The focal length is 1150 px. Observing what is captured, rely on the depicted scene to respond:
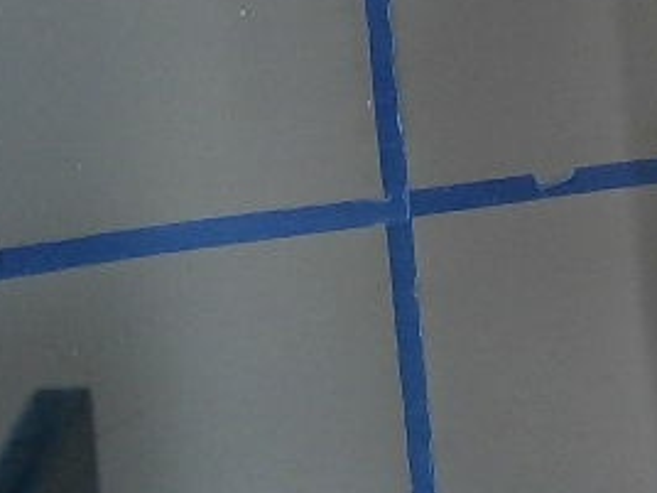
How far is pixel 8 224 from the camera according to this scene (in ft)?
1.247

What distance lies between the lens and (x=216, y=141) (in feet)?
1.286

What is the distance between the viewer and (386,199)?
0.409m

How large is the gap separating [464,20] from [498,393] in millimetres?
138

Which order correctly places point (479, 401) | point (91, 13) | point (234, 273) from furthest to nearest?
point (479, 401)
point (234, 273)
point (91, 13)

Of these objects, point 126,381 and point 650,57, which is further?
point 650,57

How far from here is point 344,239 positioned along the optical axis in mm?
407

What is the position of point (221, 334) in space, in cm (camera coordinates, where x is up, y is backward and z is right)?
(-3.0, -40.2, -3.7)

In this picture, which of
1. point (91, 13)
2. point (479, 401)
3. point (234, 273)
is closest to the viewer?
point (91, 13)

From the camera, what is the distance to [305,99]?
1.302 ft

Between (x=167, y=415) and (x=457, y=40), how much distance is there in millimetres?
166

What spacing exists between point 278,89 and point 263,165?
2.7 centimetres

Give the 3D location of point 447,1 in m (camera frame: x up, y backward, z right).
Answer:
(0.088, -0.403, 0.042)

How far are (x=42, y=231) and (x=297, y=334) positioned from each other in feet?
0.310

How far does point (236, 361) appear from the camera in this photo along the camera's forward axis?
405 mm

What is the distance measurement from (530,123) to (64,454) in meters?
0.312

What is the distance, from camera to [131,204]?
38.8 cm

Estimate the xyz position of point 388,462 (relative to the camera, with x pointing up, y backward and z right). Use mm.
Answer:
(-77, -424, 22)

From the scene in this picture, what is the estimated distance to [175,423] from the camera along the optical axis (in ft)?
1.323

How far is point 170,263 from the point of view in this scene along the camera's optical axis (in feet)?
1.295

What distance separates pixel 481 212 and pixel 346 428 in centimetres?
9.1

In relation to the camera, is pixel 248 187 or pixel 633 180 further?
pixel 633 180
